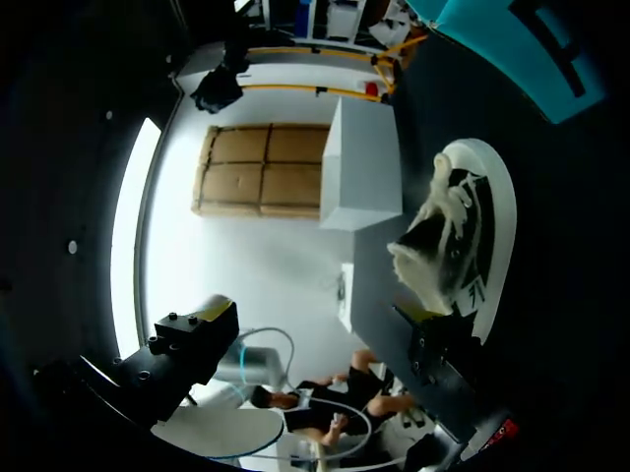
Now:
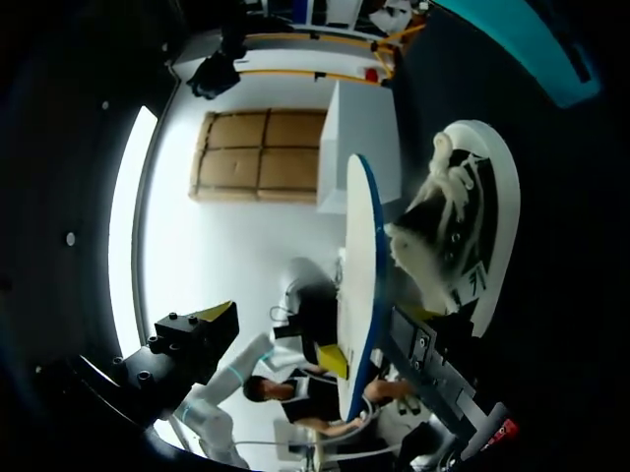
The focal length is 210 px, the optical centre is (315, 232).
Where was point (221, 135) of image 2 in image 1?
[224, 149]
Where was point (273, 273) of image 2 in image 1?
[275, 287]
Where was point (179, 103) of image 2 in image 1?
[182, 116]
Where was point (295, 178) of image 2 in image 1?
[297, 194]
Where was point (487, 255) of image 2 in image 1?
[485, 269]
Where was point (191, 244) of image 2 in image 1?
[194, 257]
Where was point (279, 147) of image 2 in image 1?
[280, 163]
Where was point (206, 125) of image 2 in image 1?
[209, 139]
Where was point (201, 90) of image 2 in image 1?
[204, 104]
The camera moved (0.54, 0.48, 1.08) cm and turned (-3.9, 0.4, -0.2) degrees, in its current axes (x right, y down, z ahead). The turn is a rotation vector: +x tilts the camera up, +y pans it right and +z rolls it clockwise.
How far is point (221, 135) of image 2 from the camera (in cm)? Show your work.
Same point in image 1: (224, 149)
Lens distortion: too large to triangulate
Depth by eye ≈ 150.8 cm
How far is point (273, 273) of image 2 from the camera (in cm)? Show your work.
Same point in image 1: (275, 287)
Lens distortion: small
With the camera's turn undone = (275, 287) rotated by (3.9, -0.4, 0.2) degrees = (274, 272)
Shift in x = 274 - 273 = 1 px, too small to triangulate
Depth by eye ≈ 157.9 cm
